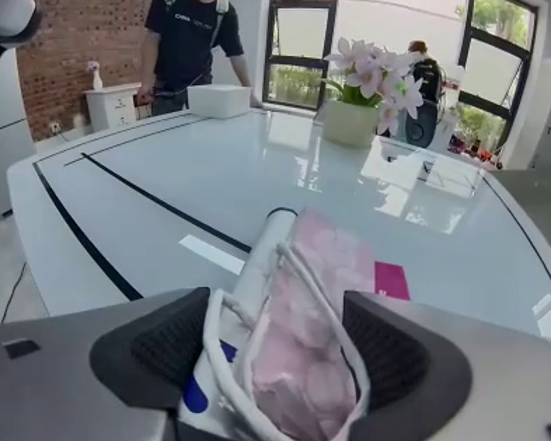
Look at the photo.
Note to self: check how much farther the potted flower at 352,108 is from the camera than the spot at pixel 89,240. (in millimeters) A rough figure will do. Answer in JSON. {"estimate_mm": 192}
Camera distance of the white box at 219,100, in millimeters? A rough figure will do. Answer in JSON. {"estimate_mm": 430}
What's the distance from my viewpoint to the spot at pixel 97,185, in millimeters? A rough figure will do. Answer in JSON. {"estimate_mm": 202}
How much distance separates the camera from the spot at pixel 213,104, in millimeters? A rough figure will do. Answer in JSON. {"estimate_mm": 439}
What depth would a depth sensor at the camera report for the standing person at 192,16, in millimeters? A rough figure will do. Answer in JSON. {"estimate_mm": 719}
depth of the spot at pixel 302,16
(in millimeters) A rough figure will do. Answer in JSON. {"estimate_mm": 2088}
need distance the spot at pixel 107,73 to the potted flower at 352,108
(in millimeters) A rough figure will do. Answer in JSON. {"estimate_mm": 2914}
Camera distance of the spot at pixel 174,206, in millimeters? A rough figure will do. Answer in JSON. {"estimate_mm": 190}
